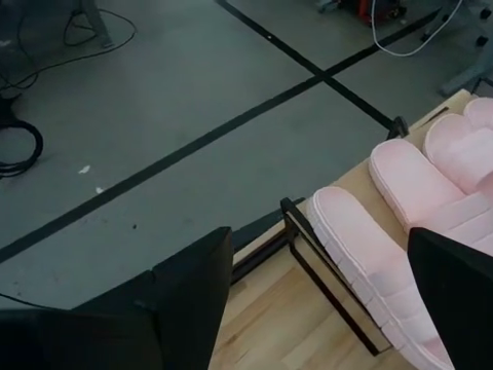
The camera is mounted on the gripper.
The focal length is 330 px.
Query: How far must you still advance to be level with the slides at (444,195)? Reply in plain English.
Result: 29.3 centimetres from the fingertips.
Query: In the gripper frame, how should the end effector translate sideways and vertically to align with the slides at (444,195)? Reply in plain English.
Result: You'd move 18.1 centimetres to the right and 9.6 centimetres down.
